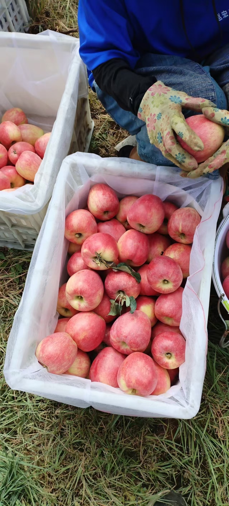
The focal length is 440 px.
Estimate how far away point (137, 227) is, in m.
0.915
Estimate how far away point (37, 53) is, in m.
1.152
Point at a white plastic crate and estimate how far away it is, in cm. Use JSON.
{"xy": [55, 274], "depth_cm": 88.8}
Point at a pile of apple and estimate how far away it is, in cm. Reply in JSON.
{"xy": [122, 293], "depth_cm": 87.9}
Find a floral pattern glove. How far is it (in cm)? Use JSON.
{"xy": [171, 122], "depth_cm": 78.4}
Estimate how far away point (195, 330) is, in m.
0.785
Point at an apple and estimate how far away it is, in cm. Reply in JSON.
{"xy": [205, 136], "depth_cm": 81.3}
